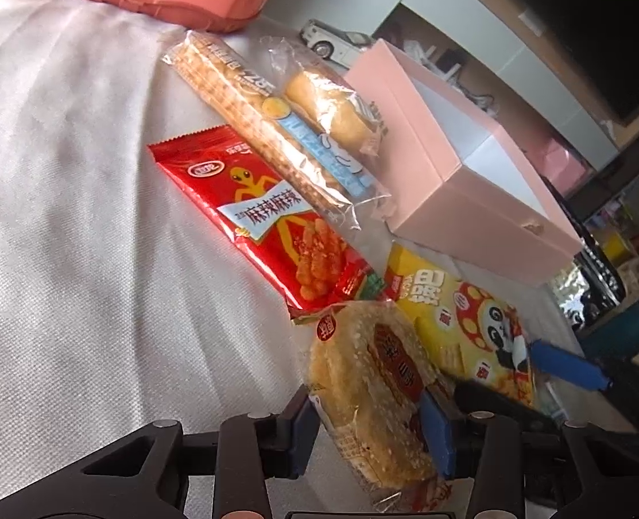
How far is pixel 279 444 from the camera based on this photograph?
95mm

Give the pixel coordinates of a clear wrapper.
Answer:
[373,391]

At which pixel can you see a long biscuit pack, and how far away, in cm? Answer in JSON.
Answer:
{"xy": [264, 121], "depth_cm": 24.0}

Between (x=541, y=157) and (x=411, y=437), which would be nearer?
(x=411, y=437)

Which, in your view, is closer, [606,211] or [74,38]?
[74,38]

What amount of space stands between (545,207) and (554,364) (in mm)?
206

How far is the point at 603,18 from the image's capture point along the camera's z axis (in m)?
1.466

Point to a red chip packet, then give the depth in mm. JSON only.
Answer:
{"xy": [275, 219], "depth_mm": 210}

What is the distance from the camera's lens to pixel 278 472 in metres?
0.096

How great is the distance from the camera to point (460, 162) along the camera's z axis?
0.246 m

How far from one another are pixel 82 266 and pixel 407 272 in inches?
6.82

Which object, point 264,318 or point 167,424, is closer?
point 167,424

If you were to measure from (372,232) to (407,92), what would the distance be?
0.121 m

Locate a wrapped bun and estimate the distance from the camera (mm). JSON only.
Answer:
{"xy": [333, 109], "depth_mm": 253}

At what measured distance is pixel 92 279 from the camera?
0.144 metres

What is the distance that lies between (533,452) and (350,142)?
0.696ft

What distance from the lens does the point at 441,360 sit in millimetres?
201

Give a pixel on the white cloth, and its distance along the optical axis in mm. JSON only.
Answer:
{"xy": [34, 236], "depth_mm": 139}

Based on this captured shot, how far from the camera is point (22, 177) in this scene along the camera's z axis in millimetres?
149

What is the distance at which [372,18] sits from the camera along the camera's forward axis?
1359mm

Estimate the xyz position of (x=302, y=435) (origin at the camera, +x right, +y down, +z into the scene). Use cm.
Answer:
(-0.5, 4.5, 10.5)

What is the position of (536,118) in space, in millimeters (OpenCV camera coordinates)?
(1172, -806, 2068)
